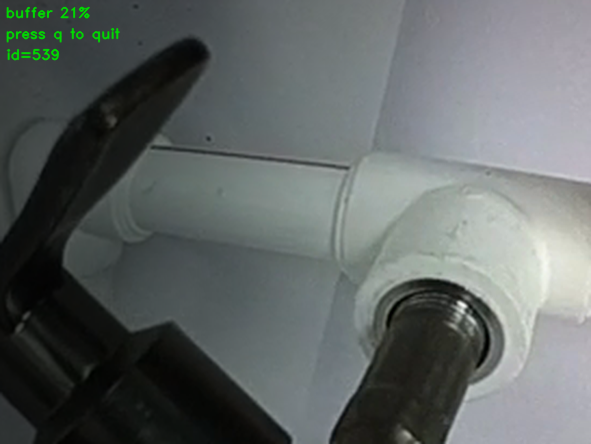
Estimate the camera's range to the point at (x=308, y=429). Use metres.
approx. 0.618 m
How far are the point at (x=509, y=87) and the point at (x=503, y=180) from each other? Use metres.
approx. 0.531 m
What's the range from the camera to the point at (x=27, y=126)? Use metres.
approx. 0.229 m
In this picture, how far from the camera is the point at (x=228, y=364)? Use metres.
approx. 0.423 m
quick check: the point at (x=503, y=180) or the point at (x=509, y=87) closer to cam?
the point at (x=503, y=180)
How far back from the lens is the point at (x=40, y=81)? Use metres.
approx. 0.230 m
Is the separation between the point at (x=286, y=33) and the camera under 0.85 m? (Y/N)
Y
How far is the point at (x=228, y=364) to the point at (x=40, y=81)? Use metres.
approx. 0.236 m
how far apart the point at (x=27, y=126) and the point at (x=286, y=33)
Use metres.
approx. 0.219 m
